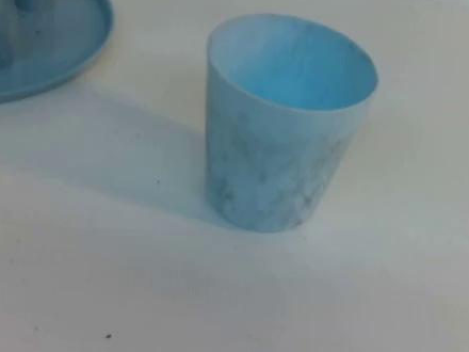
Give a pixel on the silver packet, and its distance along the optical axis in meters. No silver packet in view.
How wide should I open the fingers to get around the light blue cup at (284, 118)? 0.068 metres.
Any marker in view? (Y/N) N.
